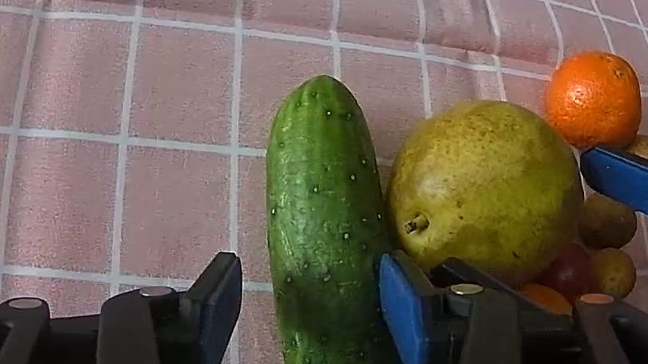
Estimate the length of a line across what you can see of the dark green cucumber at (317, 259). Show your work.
Actual span ≈ 3.3 cm
Opposite edges: (271, 268), (390, 247)
Apparent span = √((390 - 271)² + (268 - 247)²) = 121 px
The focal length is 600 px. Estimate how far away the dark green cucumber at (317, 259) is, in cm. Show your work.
Depth = focal length · actual span / apparent span = 600 · 3.3 / 121 = 16.4 cm
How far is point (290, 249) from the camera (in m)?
0.16
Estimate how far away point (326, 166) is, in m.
0.17
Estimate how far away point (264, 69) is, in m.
0.22
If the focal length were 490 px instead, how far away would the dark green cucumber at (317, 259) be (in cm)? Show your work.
Depth = focal length · actual span / apparent span = 490 · 3.3 / 121 = 13.4 cm
